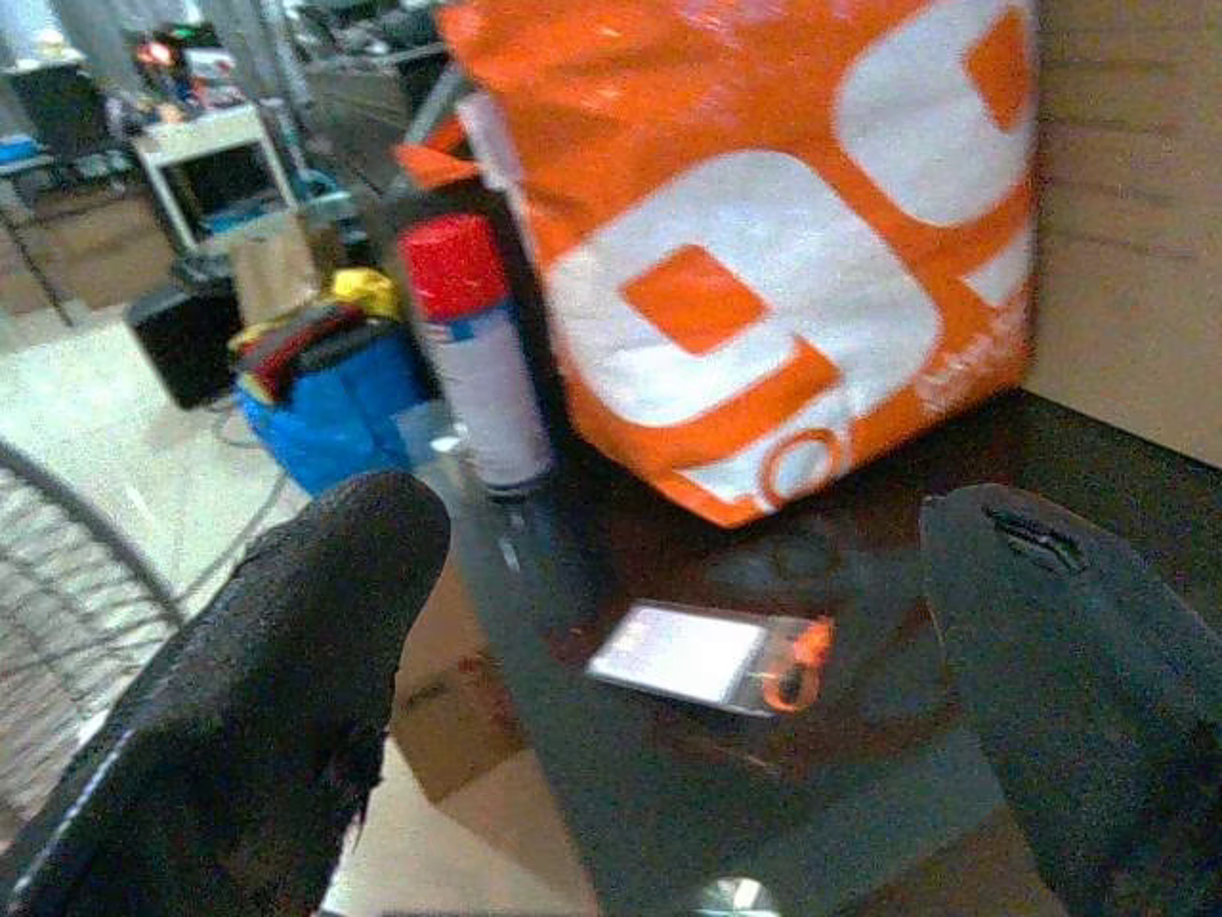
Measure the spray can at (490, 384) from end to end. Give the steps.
True size ≈ 19.4 cm
Edges: (439, 219), (524, 492)
Size in the image = √((524 - 439)² + (492 - 219)²) = 286 px
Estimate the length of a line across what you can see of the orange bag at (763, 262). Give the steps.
True size ≈ 29.0 cm
Edges: (539, 262), (1030, 262)
Size in the image = 1030 - 539 = 491 px
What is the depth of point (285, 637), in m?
0.067
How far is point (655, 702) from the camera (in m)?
0.387
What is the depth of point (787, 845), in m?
0.317
